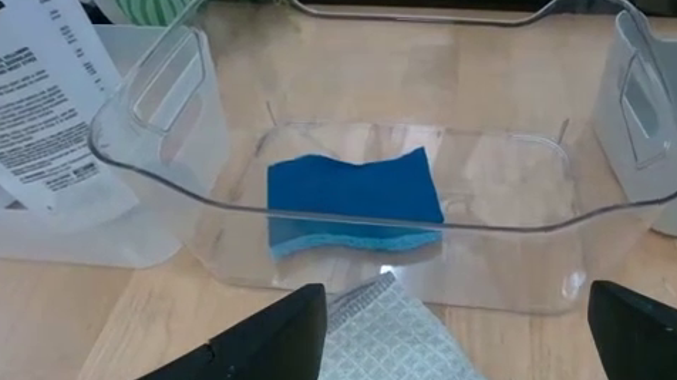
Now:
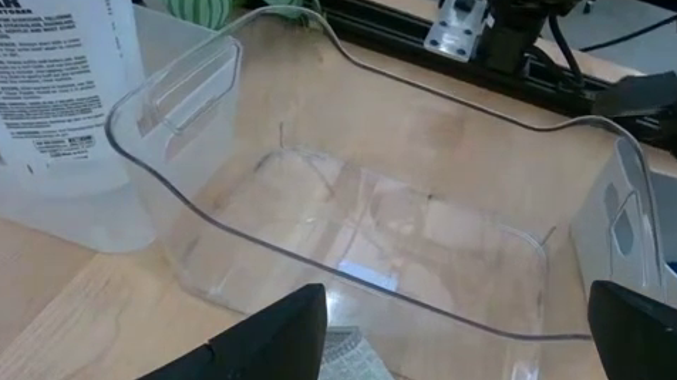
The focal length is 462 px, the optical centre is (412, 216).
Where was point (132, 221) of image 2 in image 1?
[156, 232]
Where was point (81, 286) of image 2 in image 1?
[128, 303]
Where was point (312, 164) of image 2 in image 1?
[312, 133]
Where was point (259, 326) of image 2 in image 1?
on the gripper
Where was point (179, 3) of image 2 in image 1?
[142, 12]
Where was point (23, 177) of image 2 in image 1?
[48, 218]
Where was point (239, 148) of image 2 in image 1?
[239, 138]
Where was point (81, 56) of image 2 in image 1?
[53, 86]
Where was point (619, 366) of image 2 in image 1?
on the gripper
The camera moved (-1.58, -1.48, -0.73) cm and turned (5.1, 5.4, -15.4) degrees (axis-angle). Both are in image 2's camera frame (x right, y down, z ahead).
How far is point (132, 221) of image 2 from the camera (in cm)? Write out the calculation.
Same point in image 1: (156, 232)
Lens distortion: small
Corrected for the turn = (156, 232) rotated by (-5.1, -5.4, 15.4) degrees = (96, 196)
Parallax in x = 96 - 132 = -36 px
Pixels from centre = 96 - 412 = -316 px
Depth = (focal length * move right - pixels from centre * move ahead) / parallax = (462 * (-1.58) - (-316) * (-0.73)) / (-36) = (-729.96 - 230.68) / (-36) = -960.64 / (-36) = 26.7 cm
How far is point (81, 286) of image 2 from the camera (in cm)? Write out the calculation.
Same point in image 1: (128, 303)
Lens distortion: small
Corrected for the turn = (128, 303) rotated by (-5.1, -5.4, 15.4) degrees = (40, 261)
Parallax in x = 40 - 81 = -41 px
Pixels from centre = 40 - 412 = -372 px
Depth = (focal length * move right - pixels from centre * move ahead) / parallax = (462 * (-1.58) - (-372) * (-0.73)) / (-41) = (-729.96 - 271.56) / (-41) = -1001.52 / (-41) = 24.4 cm
